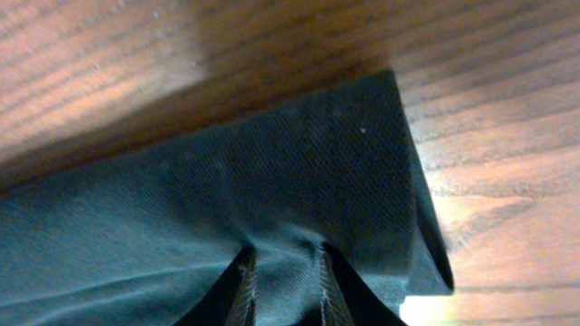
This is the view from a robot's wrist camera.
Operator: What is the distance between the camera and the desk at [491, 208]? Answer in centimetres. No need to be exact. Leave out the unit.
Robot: 10
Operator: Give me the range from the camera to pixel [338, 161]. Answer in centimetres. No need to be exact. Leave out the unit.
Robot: 8
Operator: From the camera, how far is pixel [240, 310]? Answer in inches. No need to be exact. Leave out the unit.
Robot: 3
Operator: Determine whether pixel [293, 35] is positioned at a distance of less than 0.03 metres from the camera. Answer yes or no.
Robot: No
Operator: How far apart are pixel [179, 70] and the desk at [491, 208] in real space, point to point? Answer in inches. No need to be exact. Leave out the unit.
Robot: 4
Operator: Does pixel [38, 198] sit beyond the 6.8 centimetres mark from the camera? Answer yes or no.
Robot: Yes
